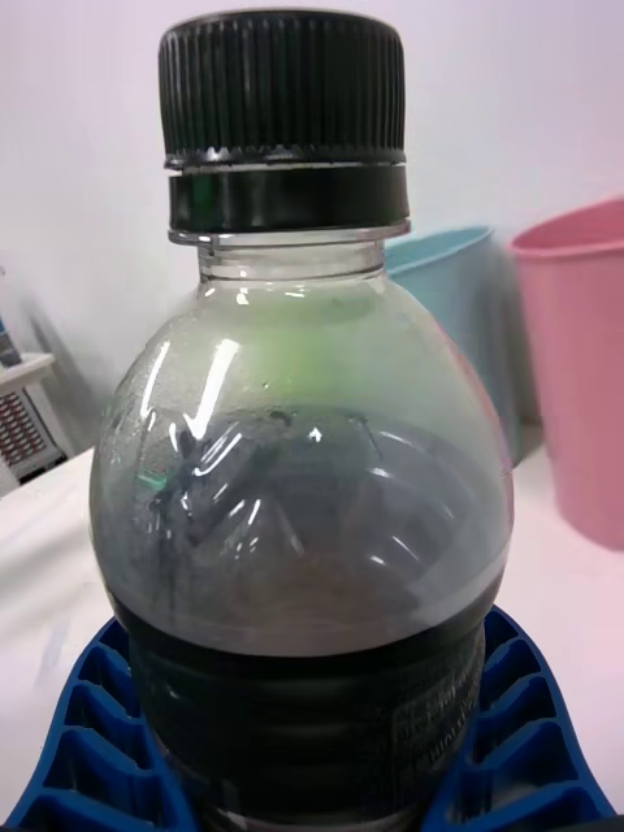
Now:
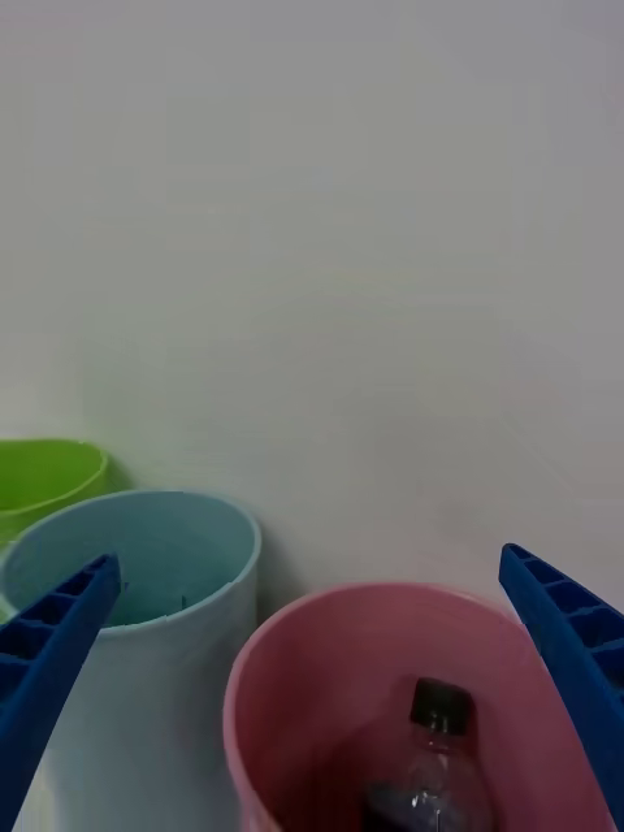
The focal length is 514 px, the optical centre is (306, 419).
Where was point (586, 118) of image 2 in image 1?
out of view
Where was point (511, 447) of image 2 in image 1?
out of view
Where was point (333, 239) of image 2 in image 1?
out of view
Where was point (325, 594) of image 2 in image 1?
[556, 217]
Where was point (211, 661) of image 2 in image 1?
[478, 298]
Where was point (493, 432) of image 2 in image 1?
out of view
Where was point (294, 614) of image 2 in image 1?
[536, 229]
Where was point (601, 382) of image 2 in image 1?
out of view
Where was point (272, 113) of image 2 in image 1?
out of view
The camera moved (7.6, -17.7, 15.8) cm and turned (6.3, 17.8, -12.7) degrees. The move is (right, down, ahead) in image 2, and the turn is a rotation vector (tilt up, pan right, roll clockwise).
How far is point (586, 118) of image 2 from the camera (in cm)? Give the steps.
Match in image 1: out of view, so can't triangulate
Depth by eye ≈ 21.7 cm
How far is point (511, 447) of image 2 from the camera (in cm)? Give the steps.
Match in image 1: out of view, so can't triangulate
Depth by eye ≈ 26.9 cm
